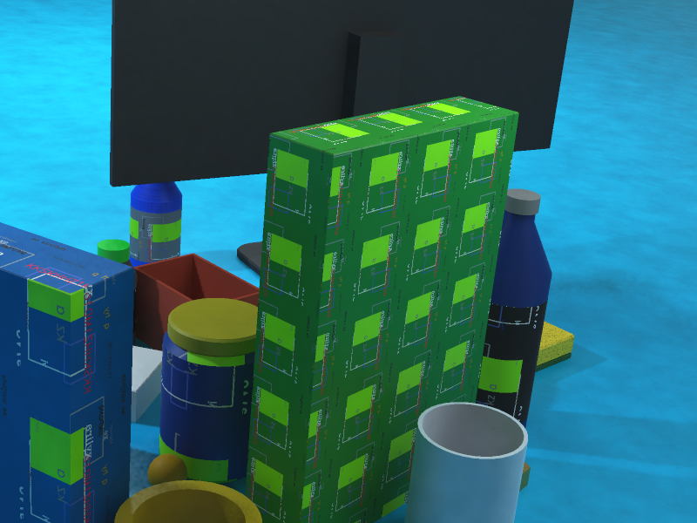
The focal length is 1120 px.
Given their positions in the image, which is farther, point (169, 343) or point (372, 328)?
point (169, 343)

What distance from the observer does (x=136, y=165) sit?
1.137m

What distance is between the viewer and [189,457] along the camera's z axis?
2.854 feet

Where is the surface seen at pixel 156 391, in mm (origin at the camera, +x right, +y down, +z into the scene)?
(-171, 116, 998)

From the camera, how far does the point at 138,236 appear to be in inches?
48.88

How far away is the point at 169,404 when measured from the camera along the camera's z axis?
867 millimetres

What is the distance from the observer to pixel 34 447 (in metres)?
0.728

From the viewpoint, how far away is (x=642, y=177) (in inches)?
71.08

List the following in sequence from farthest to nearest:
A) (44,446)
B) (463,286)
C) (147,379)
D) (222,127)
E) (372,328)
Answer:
1. (222,127)
2. (147,379)
3. (463,286)
4. (372,328)
5. (44,446)

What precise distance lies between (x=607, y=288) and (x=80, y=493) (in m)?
0.791

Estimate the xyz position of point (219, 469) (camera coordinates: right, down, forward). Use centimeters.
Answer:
(-10.0, 16.1, 87.2)

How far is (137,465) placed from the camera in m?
0.898

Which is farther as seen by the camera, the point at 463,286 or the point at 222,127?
the point at 222,127

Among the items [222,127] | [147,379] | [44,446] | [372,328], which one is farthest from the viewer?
[222,127]

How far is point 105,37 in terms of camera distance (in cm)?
244.5

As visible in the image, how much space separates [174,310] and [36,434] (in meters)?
0.181

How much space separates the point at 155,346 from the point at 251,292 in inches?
4.25

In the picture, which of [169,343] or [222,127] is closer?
[169,343]

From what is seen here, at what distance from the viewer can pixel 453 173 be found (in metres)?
0.786

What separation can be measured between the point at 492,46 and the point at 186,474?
0.686 metres

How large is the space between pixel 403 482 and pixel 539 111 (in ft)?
2.184

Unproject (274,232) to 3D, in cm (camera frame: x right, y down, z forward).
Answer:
(-4.8, -1.9, 72.9)

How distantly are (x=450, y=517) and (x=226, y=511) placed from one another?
157mm
